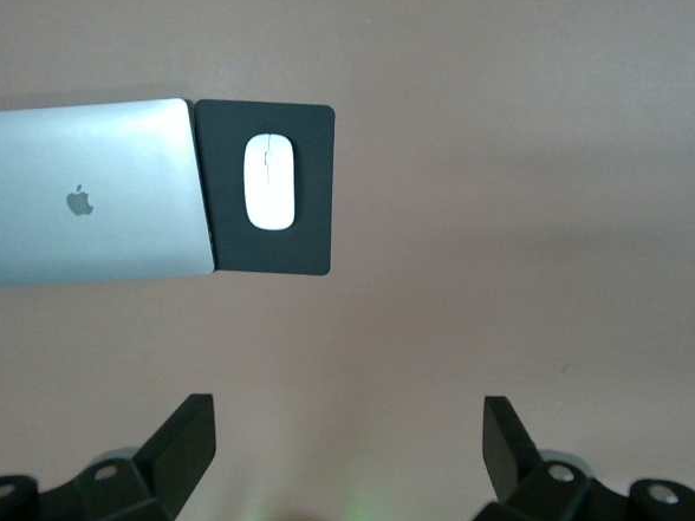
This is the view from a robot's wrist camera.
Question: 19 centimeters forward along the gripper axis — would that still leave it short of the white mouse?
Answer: Yep

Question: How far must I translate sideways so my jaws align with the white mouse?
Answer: Left 11.8 centimeters

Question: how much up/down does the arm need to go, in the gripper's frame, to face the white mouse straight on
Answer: Up 10.7 centimeters

